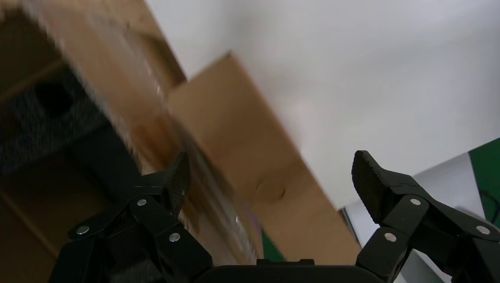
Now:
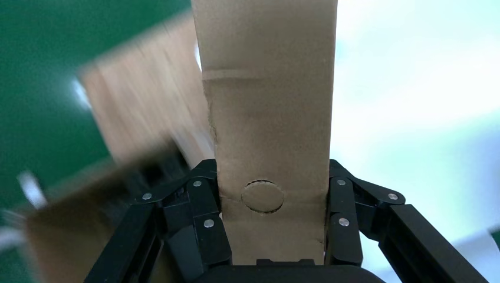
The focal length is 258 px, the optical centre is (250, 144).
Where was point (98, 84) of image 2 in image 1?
out of view
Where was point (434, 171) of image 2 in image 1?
[434, 74]
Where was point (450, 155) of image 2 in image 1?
[456, 52]
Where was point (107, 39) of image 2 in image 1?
out of view
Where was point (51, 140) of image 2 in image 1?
out of view
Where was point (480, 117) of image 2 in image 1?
out of view
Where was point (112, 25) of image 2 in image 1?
out of view
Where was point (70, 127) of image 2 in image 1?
out of view
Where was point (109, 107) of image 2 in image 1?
out of view
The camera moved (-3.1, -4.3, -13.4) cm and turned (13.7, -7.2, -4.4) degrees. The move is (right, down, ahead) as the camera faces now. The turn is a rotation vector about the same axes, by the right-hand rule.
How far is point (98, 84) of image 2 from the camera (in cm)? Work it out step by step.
Match in image 1: out of view, so can't triangulate
Depth ≈ 48.1 cm
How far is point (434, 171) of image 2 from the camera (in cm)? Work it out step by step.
Match in image 1: (434, 74)
Lens distortion: small
Corrected for the turn = (434, 74) rotated by (-13.7, 7.2, 4.4) degrees = (484, 150)
Shift in x = 484 − 434 = 50 px
Pixels from centre = 484 − 250 = 234 px
Depth = (focal length × move right − pixels from centre × move ahead) / shift = (258 × (-3.1) − 234 × (-13.4)) / 50 = (-799.8 − (-3135.6)) / 50 = 2335.8 / 50 = 46.7 cm
